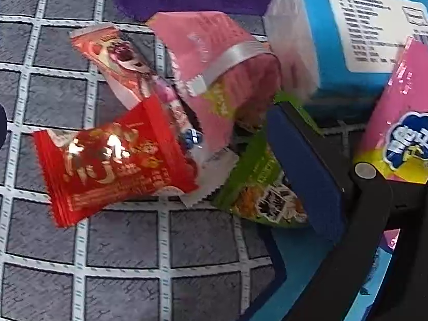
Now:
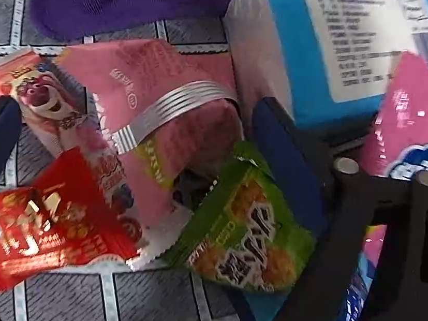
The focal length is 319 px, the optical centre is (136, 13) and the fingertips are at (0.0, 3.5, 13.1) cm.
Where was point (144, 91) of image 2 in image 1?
[213, 49]
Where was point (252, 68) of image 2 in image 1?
[288, 45]
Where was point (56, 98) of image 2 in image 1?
[138, 59]
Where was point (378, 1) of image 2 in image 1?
[386, 7]
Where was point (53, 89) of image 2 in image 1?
[134, 53]
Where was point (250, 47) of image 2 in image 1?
[287, 30]
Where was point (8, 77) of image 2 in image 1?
[98, 40]
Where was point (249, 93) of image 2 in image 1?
[285, 64]
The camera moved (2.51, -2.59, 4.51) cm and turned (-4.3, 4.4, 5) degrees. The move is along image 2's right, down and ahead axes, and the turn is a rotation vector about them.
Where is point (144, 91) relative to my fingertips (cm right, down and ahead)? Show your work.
Match in image 1: (213, 49)
Lens distortion: small
With the camera's turn undone = (213, 49) rotated by (4.3, -4.4, -5) degrees = (189, 19)
Disparity in y = 19 − 91 = -72 px
Pixels from centre = 19 − 13 = 6 px
Depth = (focal length × move down − pixels from centre × move ahead) / disparity = (319 × (-2.59) − 6 × 4.51) / (-72) = (-826.21 − 27.06) / (-72) = -853.27 / (-72) = 11.9 cm
Right of the camera = (x − centre x) × depth / focal length = (144 − 136) × 11.9 / 319 = 0.3 cm
Down from the camera = (y − centre y) × depth / focal length = (91 − 13) × 11.9 / 319 = 2.9 cm
Offset = (right, down, depth) − fingertips = (0.3, 2.9, 11.9) − (0.0, 3.5, 13.1) = (0.3, -0.6, -1.2) cm
Is that point where the fingertips would close? yes
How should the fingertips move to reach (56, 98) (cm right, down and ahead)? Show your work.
Match in image 1: (138, 59)
Lens distortion: small
With the camera's turn undone = (138, 59) rotated by (4.3, -4.4, -5) degrees = (117, 36)
Disparity in y = 36 − 98 = -62 px
Pixels from centre = 36 − 13 = 23 px
Depth = (focal length × move down − pixels from centre × move ahead) / disparity = (319 × (-2.59) − 23 × 4.51) / (-62) = (-826.21 − 103.73) / (-62) = -929.94 / (-62) = 15.0 cm
Right of the camera ≈ -4.0 cm
Down from the camera ≈ 4.2 cm
Offset = (right, down, depth) − fingertips = (-4.0, 4.2, 15.0) − (0.0, 3.5, 13.1) = (-4.0, 0.7, 1.9) cm
Is that point where the fingertips would close? no
